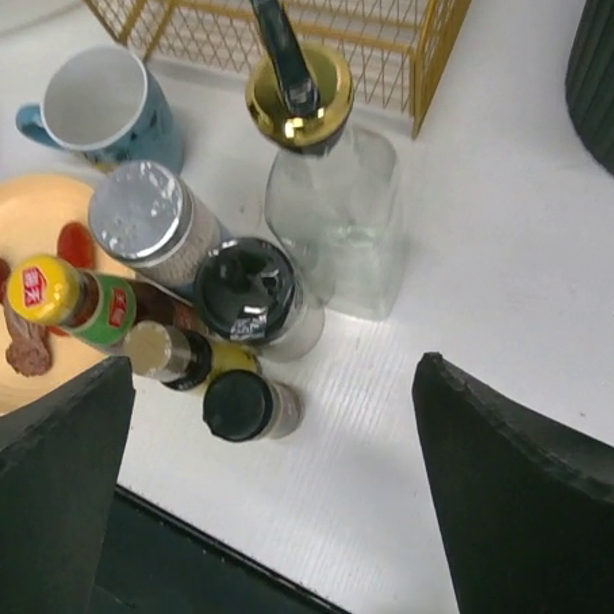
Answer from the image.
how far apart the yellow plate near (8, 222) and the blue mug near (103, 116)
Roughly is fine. ~13 centimetres
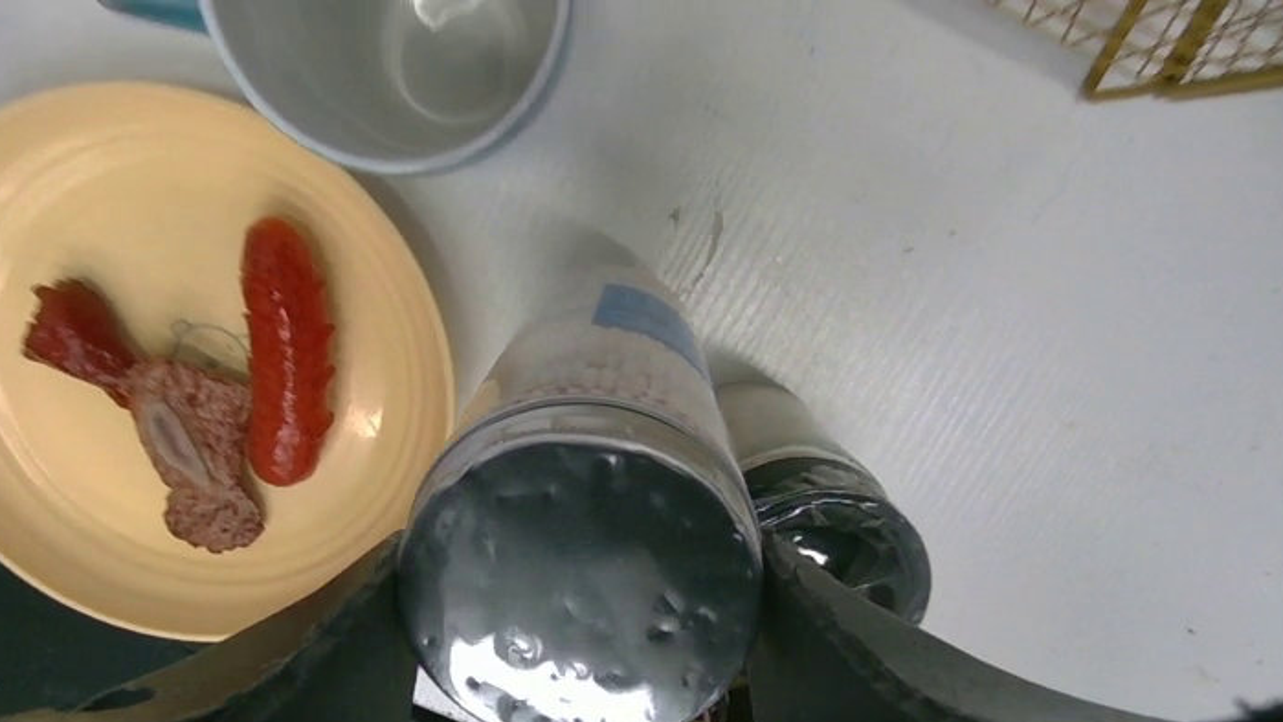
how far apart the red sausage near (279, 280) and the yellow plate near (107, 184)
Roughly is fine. ~7 centimetres
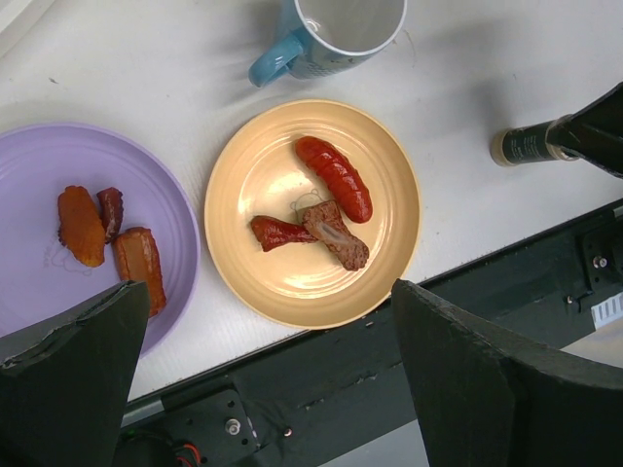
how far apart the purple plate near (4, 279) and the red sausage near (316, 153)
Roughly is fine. ~27 centimetres
